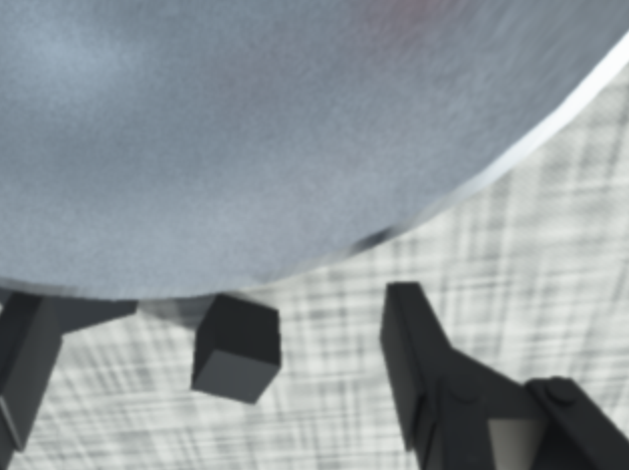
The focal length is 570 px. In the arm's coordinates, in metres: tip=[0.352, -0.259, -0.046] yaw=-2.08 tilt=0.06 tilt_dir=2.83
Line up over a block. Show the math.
Block: pixel (236, 350)
Where the gripper would land: (225, 173)
Offset right in the picture ~ 0.001 m
Offset up in the picture ~ -0.051 m
Picture right, in the arm's axes = (cos(yaw), sin(yaw)) = (cos(-2.08), sin(-2.08)) = (-0.487, -0.873)
Picture up, in the arm's axes = (-sin(yaw), cos(yaw)) = (0.873, -0.487)
Move = offset right * picture right + offset up * picture up = 0.001 * (-0.487, -0.873) + (-0.051) * (0.873, -0.487) = (-0.045, 0.024) m
New position = tip + move = (0.352, -0.259) + (-0.045, 0.024) = (0.307, -0.235) m
Distance to move = sqrt((-0.045)**2 + 0.024**2) = 0.051 m
Lined up to begin with (within 0.02 m)? 0.051 >= 0.02, so no
